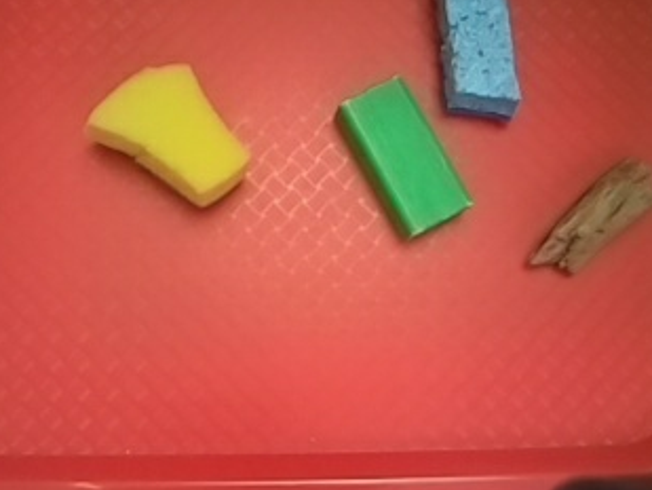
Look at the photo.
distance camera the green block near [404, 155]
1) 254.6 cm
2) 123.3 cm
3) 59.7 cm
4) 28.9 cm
4
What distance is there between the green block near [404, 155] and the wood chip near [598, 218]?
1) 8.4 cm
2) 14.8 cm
1
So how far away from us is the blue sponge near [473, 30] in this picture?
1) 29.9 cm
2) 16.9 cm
1
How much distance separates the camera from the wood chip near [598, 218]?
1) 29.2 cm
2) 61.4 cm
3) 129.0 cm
1
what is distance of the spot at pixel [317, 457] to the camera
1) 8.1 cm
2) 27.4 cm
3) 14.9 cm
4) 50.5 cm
2
